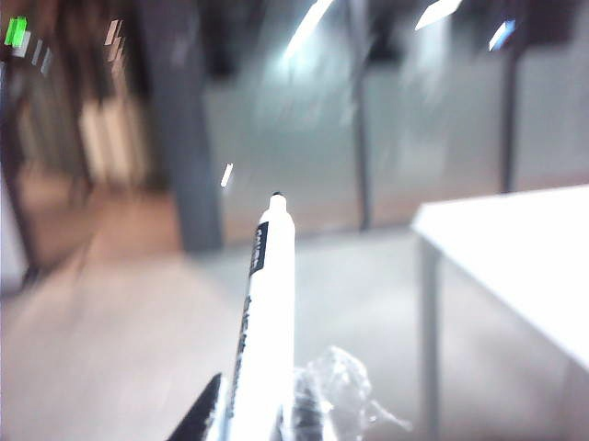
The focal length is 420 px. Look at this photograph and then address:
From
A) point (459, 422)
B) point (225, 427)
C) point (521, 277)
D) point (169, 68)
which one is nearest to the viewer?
point (225, 427)

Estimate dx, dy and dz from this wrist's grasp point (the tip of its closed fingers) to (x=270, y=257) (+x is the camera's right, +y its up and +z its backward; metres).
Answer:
(-0.001, 0.025, -0.039)

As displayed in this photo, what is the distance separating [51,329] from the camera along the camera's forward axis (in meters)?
2.17

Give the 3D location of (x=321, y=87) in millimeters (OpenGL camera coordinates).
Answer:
(146, 880, -2801)

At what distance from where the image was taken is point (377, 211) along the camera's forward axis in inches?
120.93

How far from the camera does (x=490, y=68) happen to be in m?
2.89

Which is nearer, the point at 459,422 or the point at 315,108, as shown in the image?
the point at 459,422

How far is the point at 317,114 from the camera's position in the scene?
9.325 feet

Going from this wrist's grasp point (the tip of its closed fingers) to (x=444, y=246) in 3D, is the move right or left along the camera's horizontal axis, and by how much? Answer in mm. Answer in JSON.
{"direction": "right", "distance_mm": 285}

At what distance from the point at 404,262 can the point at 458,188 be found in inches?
31.80

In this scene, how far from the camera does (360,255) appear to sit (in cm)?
288.3

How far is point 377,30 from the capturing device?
2.75m

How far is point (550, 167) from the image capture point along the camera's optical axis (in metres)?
3.11

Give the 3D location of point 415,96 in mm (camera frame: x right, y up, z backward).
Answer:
(795, 848, -2883)

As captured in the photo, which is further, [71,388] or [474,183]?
[474,183]

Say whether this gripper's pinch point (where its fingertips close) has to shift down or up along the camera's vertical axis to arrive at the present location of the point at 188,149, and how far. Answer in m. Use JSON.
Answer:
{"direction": "up", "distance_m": 0.495}

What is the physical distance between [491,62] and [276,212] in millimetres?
3211

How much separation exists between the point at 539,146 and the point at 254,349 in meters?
3.49

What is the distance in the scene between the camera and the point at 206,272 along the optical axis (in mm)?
2759

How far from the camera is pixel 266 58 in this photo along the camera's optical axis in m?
2.71

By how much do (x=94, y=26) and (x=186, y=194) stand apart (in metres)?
1.27

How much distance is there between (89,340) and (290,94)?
1.87 m

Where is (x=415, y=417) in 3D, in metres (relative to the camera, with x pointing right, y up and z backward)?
(0.387, -0.665, -1.407)

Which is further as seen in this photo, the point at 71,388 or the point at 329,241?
the point at 329,241

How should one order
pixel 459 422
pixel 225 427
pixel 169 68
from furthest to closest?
pixel 169 68, pixel 459 422, pixel 225 427

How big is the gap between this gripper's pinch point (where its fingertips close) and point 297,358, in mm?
1787

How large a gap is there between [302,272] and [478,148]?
1564mm
